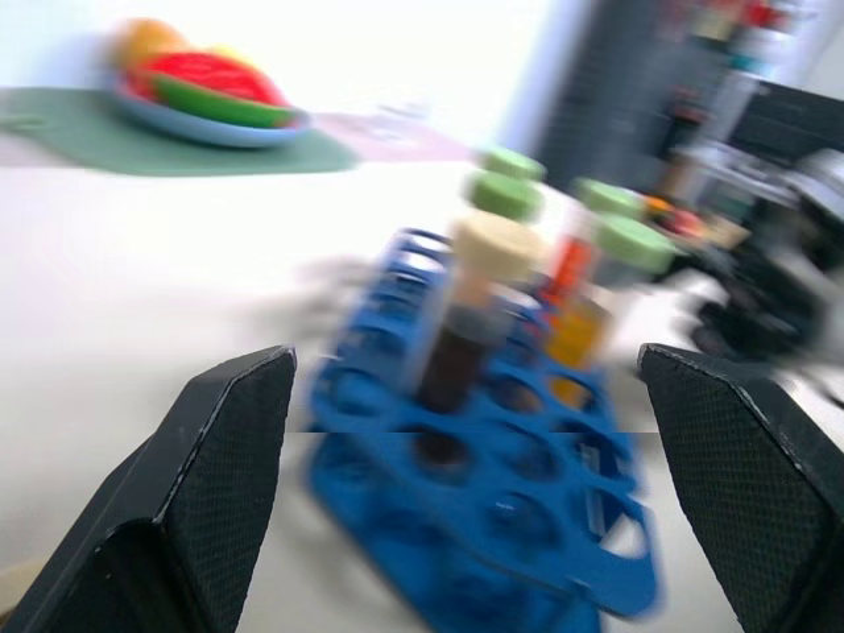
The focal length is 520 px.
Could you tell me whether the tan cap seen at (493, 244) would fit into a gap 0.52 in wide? Nope
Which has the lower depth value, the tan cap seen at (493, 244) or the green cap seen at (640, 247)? The tan cap
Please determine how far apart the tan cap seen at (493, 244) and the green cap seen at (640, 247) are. 99 mm
